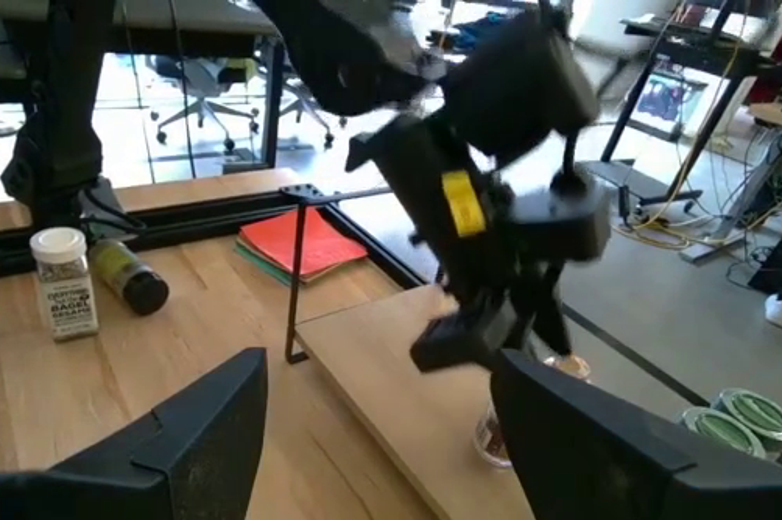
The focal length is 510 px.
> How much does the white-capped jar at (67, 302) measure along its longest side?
109mm
